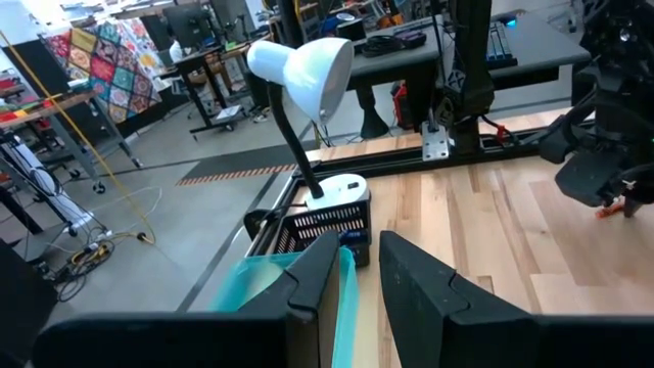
I need to know which of point [510, 144] and point [141, 299] is farther from the camera. Reply in plain English. -> Of point [510, 144] and point [141, 299], the camera is farther from point [141, 299].
Camera-to-point [49, 213] range in meters? A rough figure will do. Reply in plain English. -> From where the picture was taken, point [49, 213] is about 3.2 m away.
In terms of depth, which comes first from the camera: point [20, 31] or point [29, 218]? Reply in plain English. -> Of point [20, 31] and point [29, 218], nearest the camera position is point [29, 218].
